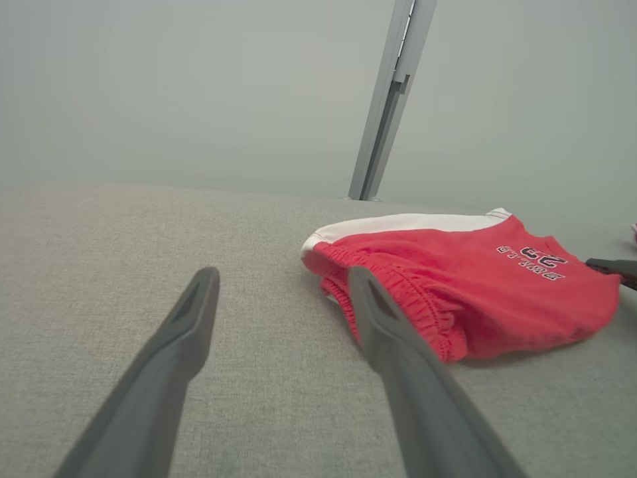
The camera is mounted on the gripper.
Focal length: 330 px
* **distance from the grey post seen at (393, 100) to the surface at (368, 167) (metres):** 0.149
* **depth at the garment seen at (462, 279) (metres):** 0.210
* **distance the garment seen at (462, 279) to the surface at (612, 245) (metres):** 0.378
